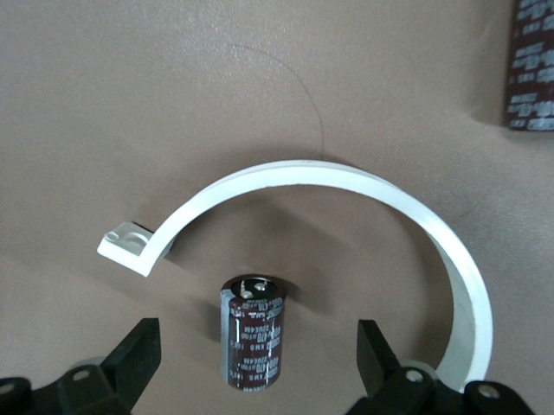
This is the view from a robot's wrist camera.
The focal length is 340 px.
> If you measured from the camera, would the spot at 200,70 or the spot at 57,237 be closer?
spot at 200,70
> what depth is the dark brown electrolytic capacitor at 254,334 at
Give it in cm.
14.7
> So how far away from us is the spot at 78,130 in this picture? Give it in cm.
15.7
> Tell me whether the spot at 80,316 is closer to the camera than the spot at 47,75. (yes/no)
No.
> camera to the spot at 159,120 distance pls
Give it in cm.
15.2
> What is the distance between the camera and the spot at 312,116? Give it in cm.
14.6
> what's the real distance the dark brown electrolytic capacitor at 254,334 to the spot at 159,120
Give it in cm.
10.5
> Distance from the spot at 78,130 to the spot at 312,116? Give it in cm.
11.0
